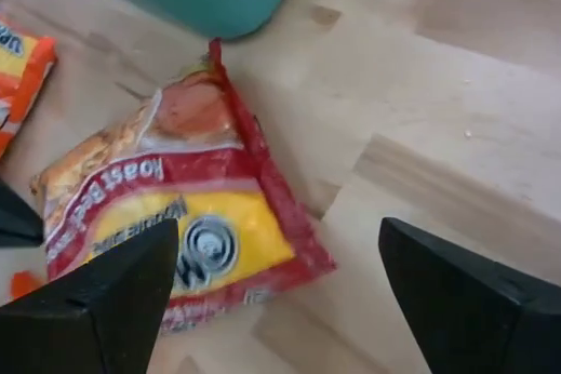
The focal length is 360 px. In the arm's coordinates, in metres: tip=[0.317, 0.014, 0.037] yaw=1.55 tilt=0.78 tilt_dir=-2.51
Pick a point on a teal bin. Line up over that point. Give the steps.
Teal bin: at (224, 11)
Going straight down, the gripper lands at: (338, 246)
Offset right in the picture ≈ -0.036 m
Offset up in the picture ≈ 0.103 m
Picture right, in the arm's axes = (cos(yaw), sin(yaw)) = (cos(1.55), sin(1.55)) = (0.021, 1.000)
Picture up, in the arm's axes = (-sin(yaw), cos(yaw)) = (-1.000, 0.021)
Move = offset right × picture right + offset up × picture up = -0.036 × (0.021, 1.000) + 0.103 × (-1.000, 0.021) = (-0.104, -0.034) m
Target = tip + move = (0.317, 0.014) + (-0.104, -0.034) = (0.213, -0.020) m
Distance to move = √((-0.104)² + (-0.034)²) = 0.109 m
Lined up before moving (within 0.02 m)? 0.109 ≥ 0.02, so no
